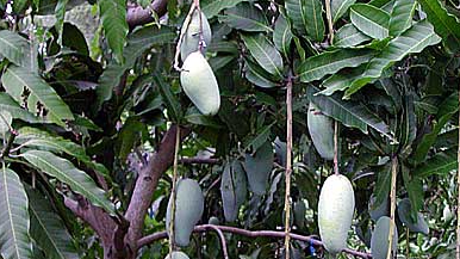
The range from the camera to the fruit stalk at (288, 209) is 1.7 metres.
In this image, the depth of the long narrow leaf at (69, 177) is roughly 1.8 metres.
